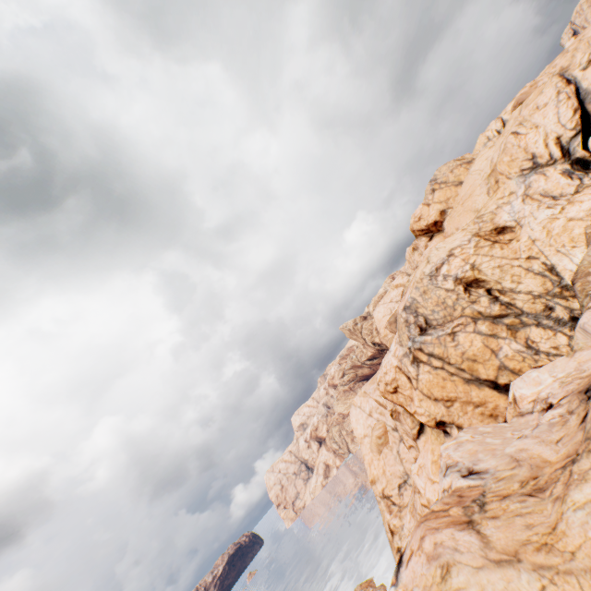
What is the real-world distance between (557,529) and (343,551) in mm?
75718

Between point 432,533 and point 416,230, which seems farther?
point 416,230

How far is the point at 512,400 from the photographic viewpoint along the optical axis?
1931 centimetres

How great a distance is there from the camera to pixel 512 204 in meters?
29.0

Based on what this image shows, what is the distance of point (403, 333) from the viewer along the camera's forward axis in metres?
33.2

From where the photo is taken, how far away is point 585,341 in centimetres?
1611

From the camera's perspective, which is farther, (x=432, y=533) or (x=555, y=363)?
(x=555, y=363)

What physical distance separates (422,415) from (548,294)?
54.7 ft

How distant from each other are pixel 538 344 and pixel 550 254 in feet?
25.8

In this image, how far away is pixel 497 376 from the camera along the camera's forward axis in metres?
25.7

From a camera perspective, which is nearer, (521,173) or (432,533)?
(432,533)

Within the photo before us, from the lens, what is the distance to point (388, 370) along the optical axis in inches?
1407

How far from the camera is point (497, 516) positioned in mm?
10656

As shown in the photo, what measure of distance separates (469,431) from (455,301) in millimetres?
12934

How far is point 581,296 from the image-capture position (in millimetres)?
19453

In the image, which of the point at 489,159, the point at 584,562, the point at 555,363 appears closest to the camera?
the point at 584,562

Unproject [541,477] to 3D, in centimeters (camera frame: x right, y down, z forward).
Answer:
(951, 704, 1141)

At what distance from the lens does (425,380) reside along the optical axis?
30688 millimetres

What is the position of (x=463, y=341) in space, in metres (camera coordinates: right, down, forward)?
(15.31, 4.18, 27.00)

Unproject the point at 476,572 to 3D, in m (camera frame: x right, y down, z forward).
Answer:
(5.58, 8.50, 9.09)

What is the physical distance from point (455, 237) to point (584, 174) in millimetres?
10650

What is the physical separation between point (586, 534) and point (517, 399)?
1206 centimetres

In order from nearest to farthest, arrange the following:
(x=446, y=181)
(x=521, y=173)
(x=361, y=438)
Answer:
(x=521, y=173), (x=446, y=181), (x=361, y=438)
